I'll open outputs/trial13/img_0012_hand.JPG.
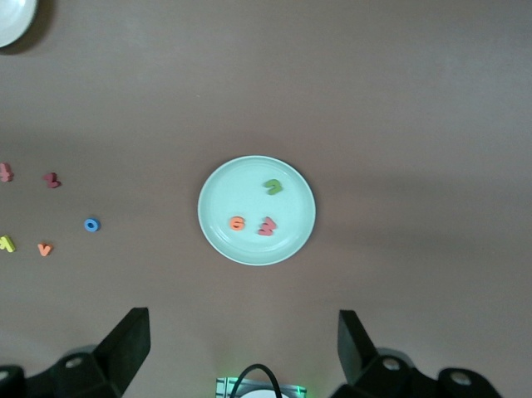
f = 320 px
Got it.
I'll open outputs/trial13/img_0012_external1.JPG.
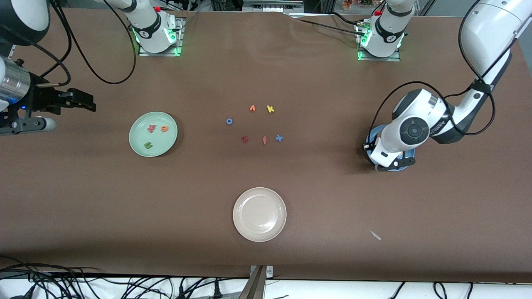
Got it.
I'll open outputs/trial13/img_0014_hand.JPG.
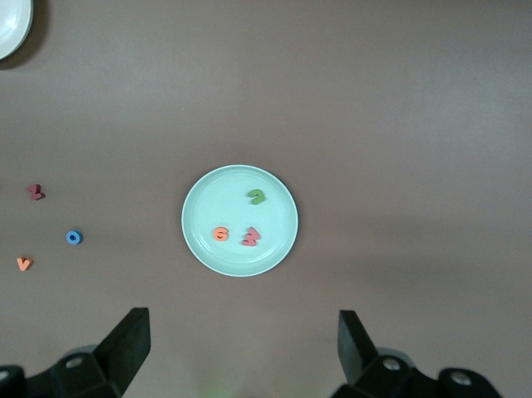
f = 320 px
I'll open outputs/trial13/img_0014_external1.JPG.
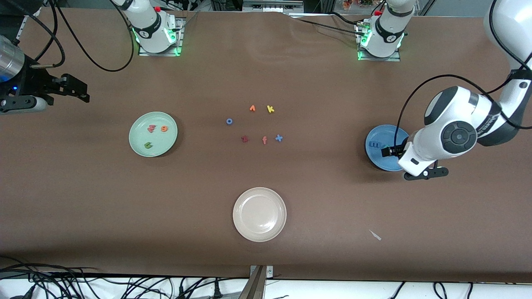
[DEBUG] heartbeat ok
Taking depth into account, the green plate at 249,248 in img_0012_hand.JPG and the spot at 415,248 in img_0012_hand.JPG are 30.0cm apart.
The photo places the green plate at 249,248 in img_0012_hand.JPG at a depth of 58.6cm.
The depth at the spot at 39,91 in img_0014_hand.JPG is 53.8cm.
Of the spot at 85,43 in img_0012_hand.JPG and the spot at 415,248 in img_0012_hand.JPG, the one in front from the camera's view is the spot at 85,43 in img_0012_hand.JPG.
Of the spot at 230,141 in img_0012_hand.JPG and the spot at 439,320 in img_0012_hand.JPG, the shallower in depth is the spot at 230,141 in img_0012_hand.JPG.
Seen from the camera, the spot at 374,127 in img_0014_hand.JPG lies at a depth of 53.4cm.
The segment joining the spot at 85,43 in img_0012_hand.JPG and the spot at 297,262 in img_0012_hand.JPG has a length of 51.0cm.
